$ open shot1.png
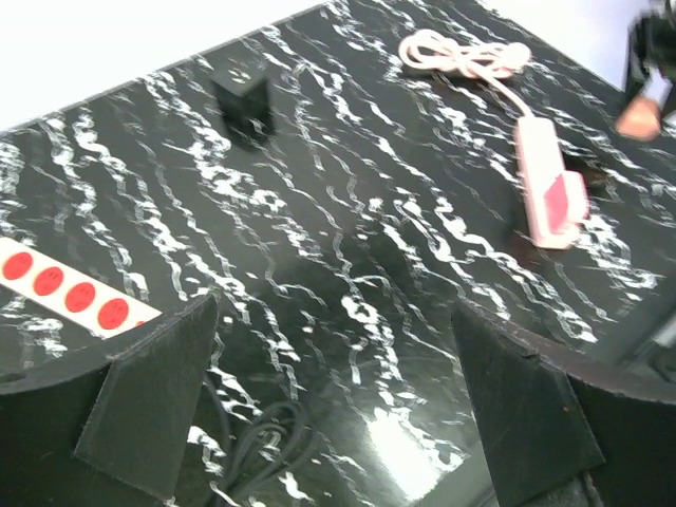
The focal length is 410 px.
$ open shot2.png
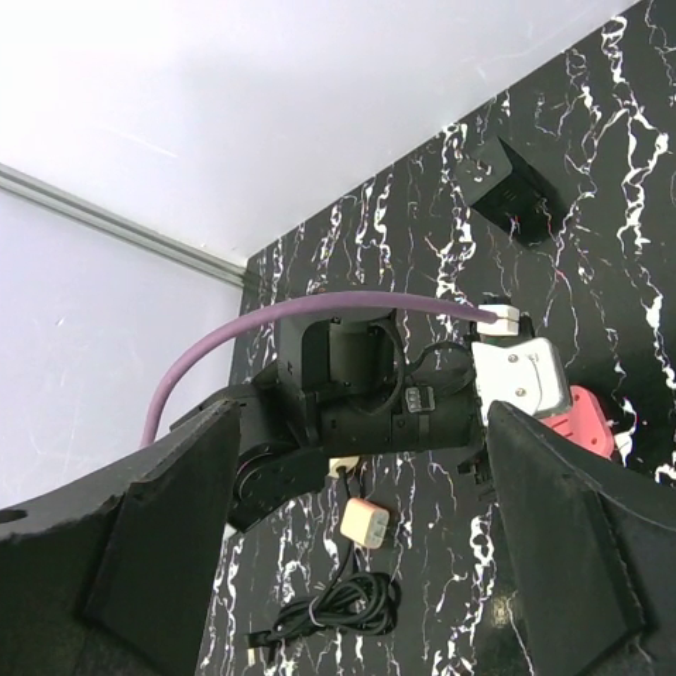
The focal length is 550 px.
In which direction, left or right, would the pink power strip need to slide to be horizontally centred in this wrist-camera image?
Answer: Left
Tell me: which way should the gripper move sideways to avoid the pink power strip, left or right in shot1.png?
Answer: Right
